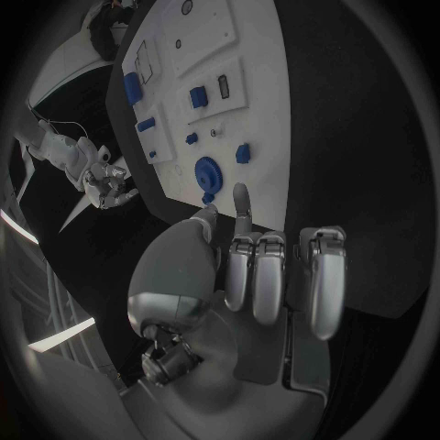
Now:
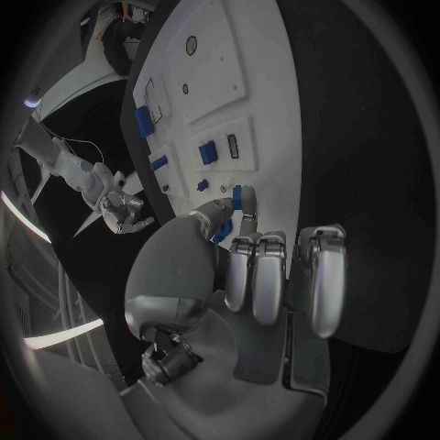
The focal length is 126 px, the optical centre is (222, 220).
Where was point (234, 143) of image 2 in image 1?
[224, 83]
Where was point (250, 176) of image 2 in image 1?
[241, 116]
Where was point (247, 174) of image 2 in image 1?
[237, 114]
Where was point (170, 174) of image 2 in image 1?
[158, 137]
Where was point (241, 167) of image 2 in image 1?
[232, 106]
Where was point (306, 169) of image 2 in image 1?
[295, 101]
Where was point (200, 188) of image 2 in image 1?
[188, 141]
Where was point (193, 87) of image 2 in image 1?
[186, 41]
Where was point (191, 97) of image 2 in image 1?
[183, 50]
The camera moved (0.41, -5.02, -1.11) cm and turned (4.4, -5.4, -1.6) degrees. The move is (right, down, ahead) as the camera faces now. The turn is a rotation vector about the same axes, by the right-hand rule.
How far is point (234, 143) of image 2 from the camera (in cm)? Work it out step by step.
Same point in image 1: (224, 83)
Lens distortion: too large to triangulate
Estimated depth ≈ 13.6 cm
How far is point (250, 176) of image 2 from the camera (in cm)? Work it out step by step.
Same point in image 1: (241, 116)
Lens distortion: too large to triangulate
Estimated depth ≈ 15.5 cm
